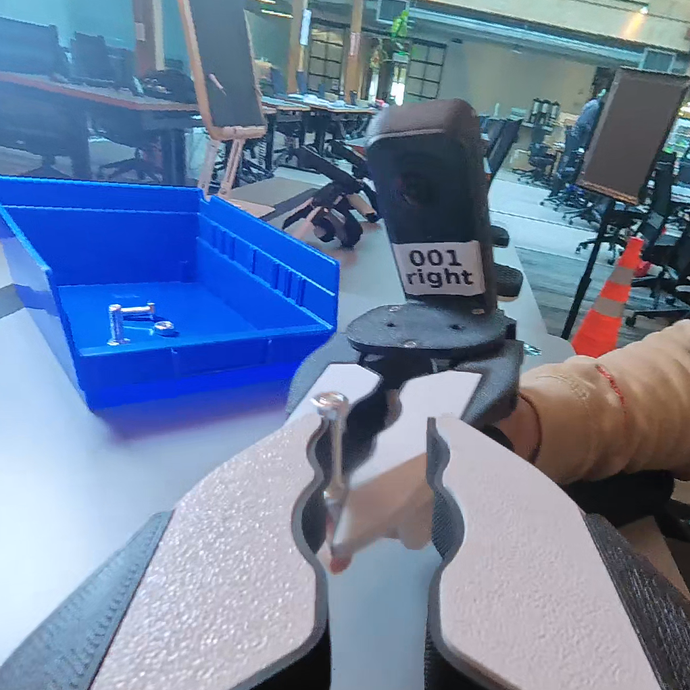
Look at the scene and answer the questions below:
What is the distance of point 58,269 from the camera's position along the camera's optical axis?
610 millimetres

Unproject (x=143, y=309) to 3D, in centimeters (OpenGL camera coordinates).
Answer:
(-18.9, 2.2, -55.7)

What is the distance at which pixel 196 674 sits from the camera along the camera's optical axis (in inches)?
2.42

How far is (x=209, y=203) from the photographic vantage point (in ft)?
2.148

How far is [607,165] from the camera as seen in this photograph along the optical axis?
5.592 ft

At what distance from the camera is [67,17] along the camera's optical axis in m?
5.818

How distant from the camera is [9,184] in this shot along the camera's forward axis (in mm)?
571

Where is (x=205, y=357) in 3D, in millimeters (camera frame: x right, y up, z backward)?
(-101, -17, -423)

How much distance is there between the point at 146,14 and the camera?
5039 millimetres

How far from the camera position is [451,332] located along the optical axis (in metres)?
0.237

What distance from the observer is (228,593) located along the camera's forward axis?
0.074 meters
